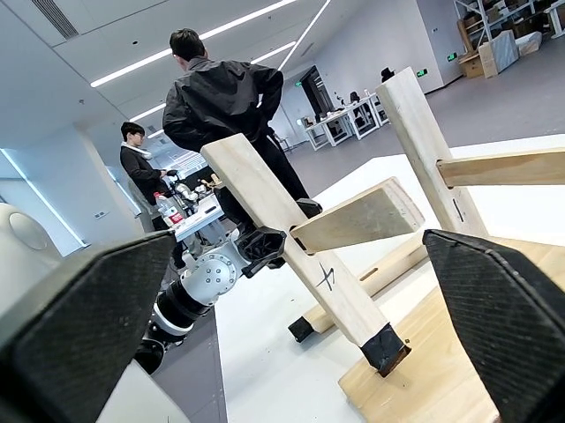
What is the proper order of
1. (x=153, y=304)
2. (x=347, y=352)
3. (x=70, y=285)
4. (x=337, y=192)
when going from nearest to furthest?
(x=70, y=285) → (x=153, y=304) → (x=347, y=352) → (x=337, y=192)

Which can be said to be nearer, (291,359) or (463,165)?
(463,165)

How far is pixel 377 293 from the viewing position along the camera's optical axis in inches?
14.40

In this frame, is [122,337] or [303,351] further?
[303,351]

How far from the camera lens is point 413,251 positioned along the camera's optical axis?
377mm

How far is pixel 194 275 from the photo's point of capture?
34.2 cm

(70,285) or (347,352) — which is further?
(347,352)

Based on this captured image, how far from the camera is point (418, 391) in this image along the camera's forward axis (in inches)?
8.33

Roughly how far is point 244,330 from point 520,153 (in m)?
0.44

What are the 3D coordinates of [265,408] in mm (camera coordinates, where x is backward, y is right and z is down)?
(-300, -31, 207)

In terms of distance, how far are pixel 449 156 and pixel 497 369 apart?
0.770ft

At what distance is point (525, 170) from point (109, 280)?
253 mm

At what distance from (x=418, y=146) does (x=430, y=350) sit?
18.2cm

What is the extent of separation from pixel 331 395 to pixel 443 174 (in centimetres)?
24.1

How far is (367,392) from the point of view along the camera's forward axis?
0.23 metres

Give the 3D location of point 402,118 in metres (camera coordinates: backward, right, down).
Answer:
(-0.246, 0.099, -0.097)

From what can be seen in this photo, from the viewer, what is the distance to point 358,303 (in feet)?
0.79

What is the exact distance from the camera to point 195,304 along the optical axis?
0.35m

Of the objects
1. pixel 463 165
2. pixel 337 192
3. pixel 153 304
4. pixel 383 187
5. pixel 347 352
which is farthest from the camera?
pixel 337 192

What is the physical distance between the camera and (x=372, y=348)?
0.23 m

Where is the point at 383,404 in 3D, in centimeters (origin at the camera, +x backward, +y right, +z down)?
(-21.6, 7.3, 14.6)

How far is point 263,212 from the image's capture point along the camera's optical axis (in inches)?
9.20
